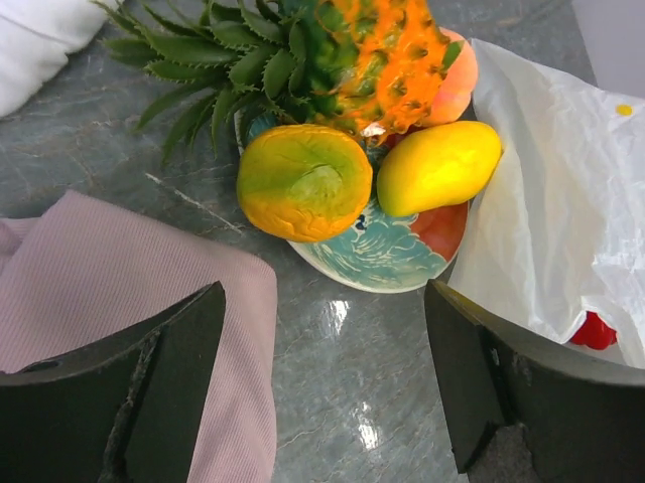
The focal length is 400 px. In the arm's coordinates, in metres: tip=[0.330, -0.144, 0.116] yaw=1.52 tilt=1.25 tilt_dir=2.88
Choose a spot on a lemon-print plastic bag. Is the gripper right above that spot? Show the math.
Lemon-print plastic bag: pixel (551, 252)
Spot straight below the gripper: (242, 317)
Gap right in the picture ≈ 0.192 m
Gap up in the picture ≈ 0.048 m
Picture right, in the arm's axes = (cos(yaw), sin(yaw)) = (cos(1.52), sin(1.52)) = (0.051, 0.999)
Picture up, in the arm's axes = (-sin(yaw), cos(yaw)) = (-0.999, 0.051)
Move = gap right * picture right + gap up * picture up = 0.192 * (0.051, 0.999) + 0.048 * (-0.999, 0.051) = (-0.038, 0.194) m
Target = tip + move = (0.330, -0.144) + (-0.038, 0.194) = (0.292, 0.050) m
Distance to move = sqrt((-0.038)^2 + 0.194^2) = 0.198 m
Lined up (within 0.02 m)? 0.198 >= 0.02, so no
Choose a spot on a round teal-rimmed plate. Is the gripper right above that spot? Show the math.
Round teal-rimmed plate: pixel (388, 254)
Spot straight below the gripper: (242, 317)
Gap right in the picture ≈ 0.112 m
Gap up in the picture ≈ 0.055 m
Picture right, in the arm's axes = (cos(yaw), sin(yaw)) = (cos(1.52), sin(1.52)) = (0.051, 0.999)
Picture up, in the arm's axes = (-sin(yaw), cos(yaw)) = (-0.999, 0.051)
Move = gap right * picture right + gap up * picture up = 0.112 * (0.051, 0.999) + 0.055 * (-0.999, 0.051) = (-0.049, 0.115) m
Target = tip + move = (0.330, -0.144) + (-0.049, 0.115) = (0.281, -0.029) m
Distance to move = sqrt((-0.049)^2 + 0.115^2) = 0.125 m
Lined up (within 0.02 m)? 0.125 >= 0.02, so no
